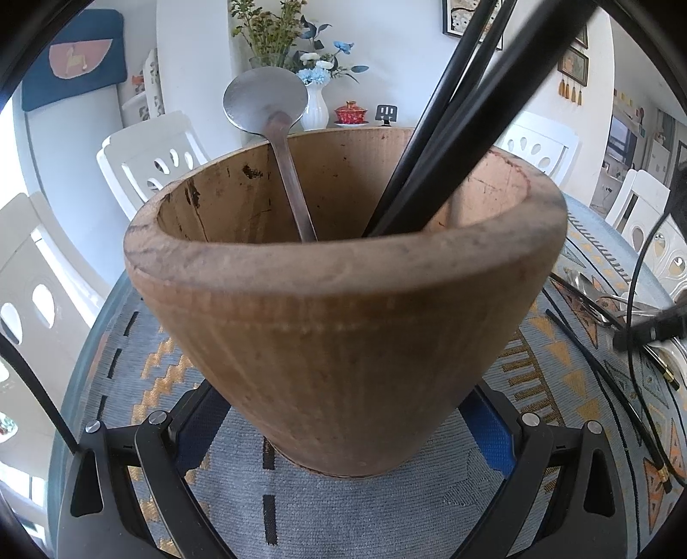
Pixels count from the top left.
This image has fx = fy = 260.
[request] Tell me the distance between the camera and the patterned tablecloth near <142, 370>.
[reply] around 13.8 centimetres
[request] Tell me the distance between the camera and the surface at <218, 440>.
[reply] around 11.3 centimetres
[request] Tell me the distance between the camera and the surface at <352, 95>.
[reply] around 73.3 centimetres
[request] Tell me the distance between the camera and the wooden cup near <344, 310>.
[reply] around 3.1 centimetres
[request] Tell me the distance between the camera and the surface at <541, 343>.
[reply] around 14.9 centimetres
